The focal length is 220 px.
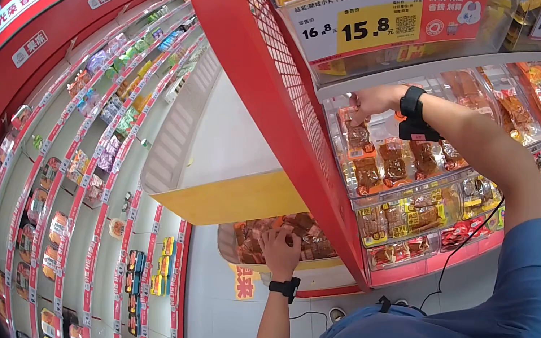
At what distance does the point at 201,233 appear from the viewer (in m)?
1.756

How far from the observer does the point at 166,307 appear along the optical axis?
49.59 inches

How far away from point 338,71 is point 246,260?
555mm

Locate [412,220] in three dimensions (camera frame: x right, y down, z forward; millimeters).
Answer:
(338, 129, 444)

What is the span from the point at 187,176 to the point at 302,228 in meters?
0.309

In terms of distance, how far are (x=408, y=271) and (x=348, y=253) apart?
0.711 meters

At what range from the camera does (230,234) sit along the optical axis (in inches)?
26.01

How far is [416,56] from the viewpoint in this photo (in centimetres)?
15.6

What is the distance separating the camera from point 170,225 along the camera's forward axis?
5.787ft

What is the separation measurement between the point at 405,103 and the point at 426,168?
13.2cm

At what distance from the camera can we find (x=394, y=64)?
170 millimetres

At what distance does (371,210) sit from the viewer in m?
0.481

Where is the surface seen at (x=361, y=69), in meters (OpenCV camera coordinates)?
(0.083, -0.094, 0.179)

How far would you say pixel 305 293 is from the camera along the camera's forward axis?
101.6 centimetres

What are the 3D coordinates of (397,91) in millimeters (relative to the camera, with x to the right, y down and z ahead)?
(181, -113, 267)

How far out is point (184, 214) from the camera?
349 millimetres
